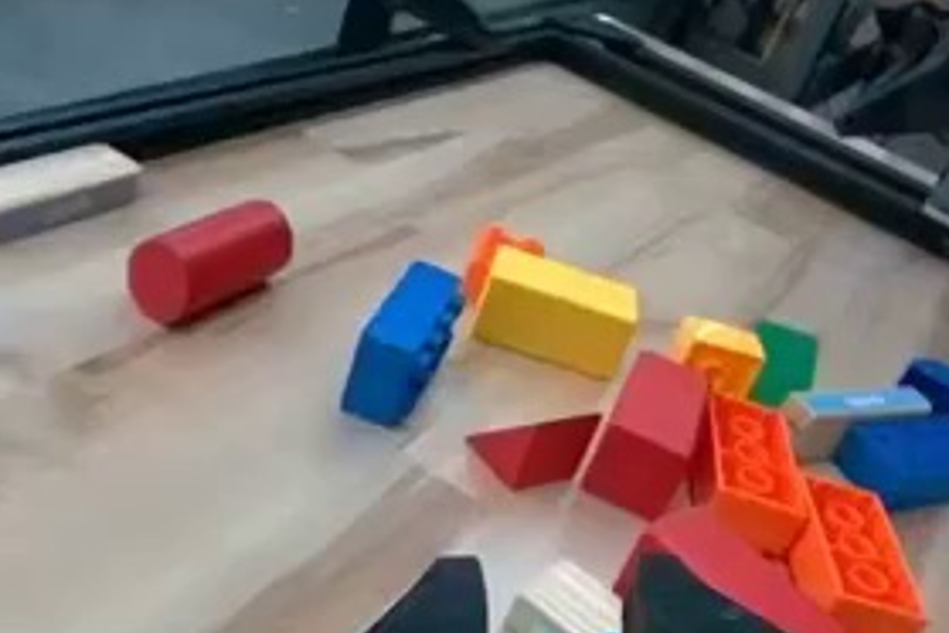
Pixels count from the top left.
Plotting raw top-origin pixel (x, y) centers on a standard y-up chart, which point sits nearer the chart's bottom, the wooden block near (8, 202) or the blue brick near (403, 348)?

The wooden block.

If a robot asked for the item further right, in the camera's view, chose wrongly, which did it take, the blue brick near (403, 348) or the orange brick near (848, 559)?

The blue brick.

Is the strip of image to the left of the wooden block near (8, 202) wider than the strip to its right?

No.

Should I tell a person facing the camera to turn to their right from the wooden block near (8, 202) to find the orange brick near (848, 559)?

No.

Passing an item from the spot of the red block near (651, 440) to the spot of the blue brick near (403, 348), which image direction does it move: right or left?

Left.

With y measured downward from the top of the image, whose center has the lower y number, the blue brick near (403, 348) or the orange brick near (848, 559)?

The blue brick.

